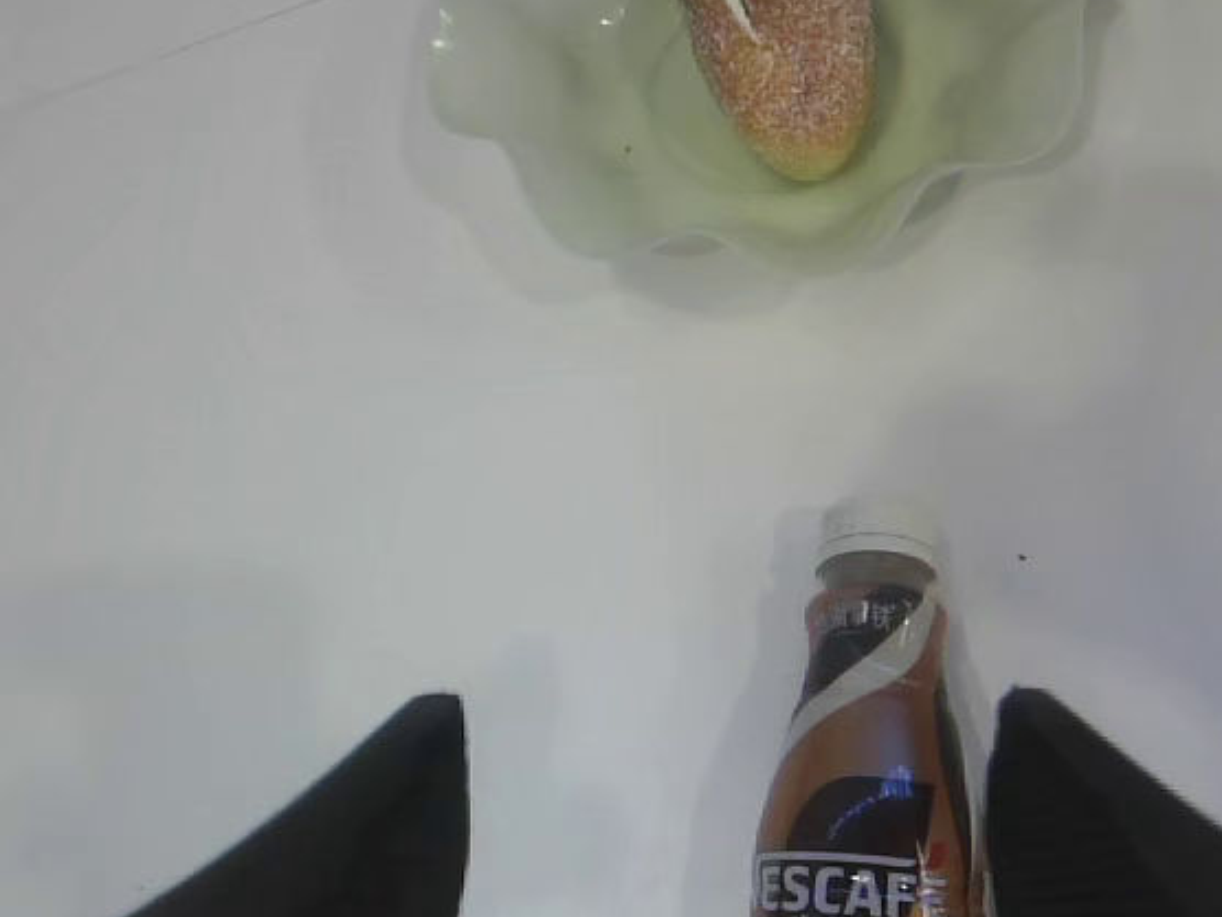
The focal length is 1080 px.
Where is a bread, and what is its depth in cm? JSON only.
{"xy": [783, 56], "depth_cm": 33.1}
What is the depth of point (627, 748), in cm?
31.4
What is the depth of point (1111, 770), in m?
0.098
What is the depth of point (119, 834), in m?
0.330
